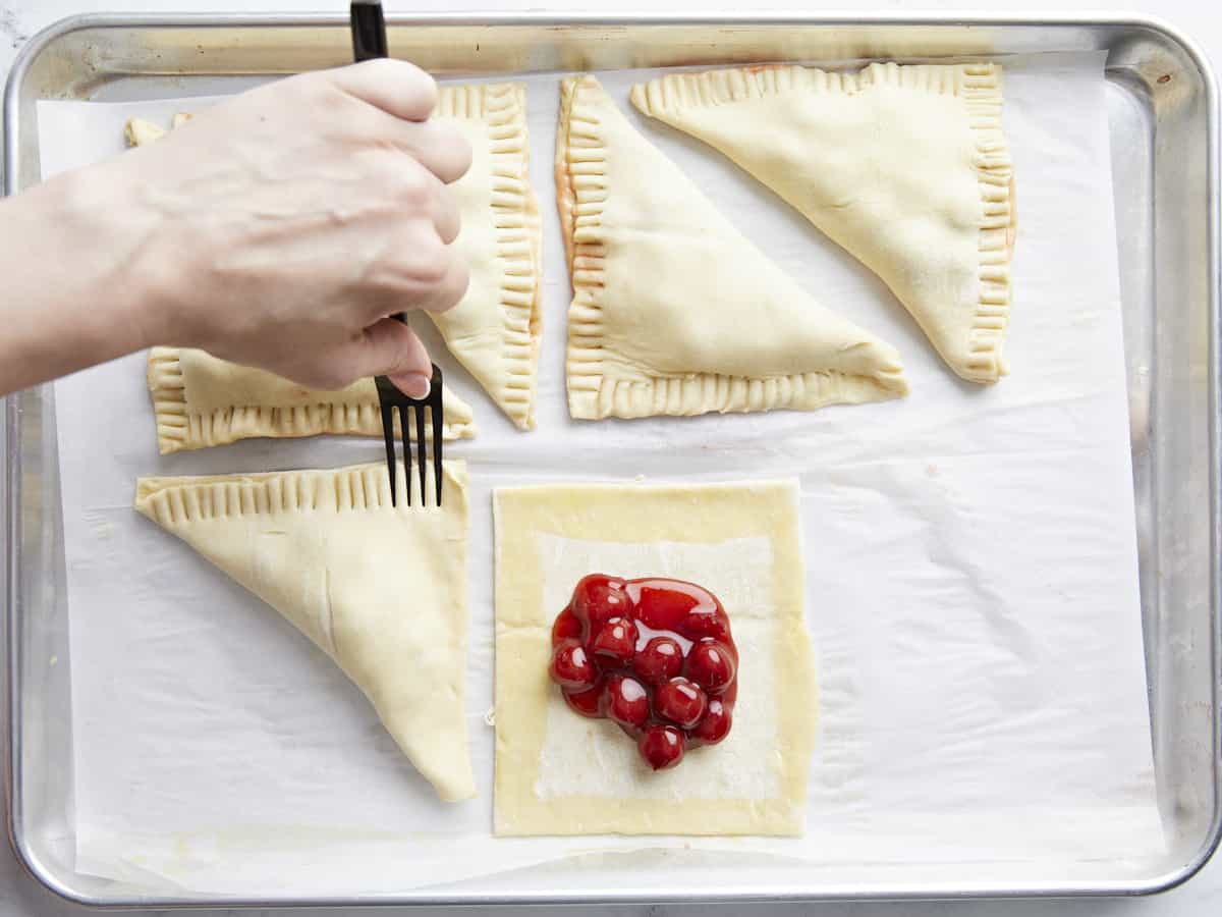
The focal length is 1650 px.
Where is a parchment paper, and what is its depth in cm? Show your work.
Position in the image: (886, 526)
Edge pixels: (73, 689), (1125, 491)
Apparent size = √((1125 − 73)² + (689 − 491)²) = 1070 px
Real size ≈ 40.8 cm
Depth = focal length × real size ÷ apparent size = 1650 × 40.8 ÷ 1070 = 62.9 cm
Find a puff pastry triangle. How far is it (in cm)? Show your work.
Position in the image: (881, 177)
Edge pixels: (668, 74), (1009, 280)
Apparent size = √((1009 − 668)² + (280 − 74)²) = 398 px
Real size ≈ 15.1 cm
Depth = focal length × real size ÷ apparent size = 1650 × 15.1 ÷ 398 = 62.6 cm
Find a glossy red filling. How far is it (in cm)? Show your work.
Position in the image: (648, 661)
Edge pixels: (572, 598), (728, 730)
Apparent size = √((728 − 572)² + (730 − 598)²) = 204 px
Real size ≈ 7.5 cm
Depth = focal length × real size ÷ apparent size = 1650 × 7.5 ÷ 204 = 60.7 cm
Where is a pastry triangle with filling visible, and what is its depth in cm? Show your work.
Position in the image: (484, 245)
Edge pixels: (440, 91), (532, 424)
Apparent size = √((532 − 440)² + (424 − 91)²) = 345 px
Real size ≈ 13.1 cm
Depth = focal length × real size ÷ apparent size = 1650 × 13.1 ÷ 345 = 62.7 cm
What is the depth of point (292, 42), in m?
0.617
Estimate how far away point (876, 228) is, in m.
0.618
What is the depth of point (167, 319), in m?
0.484
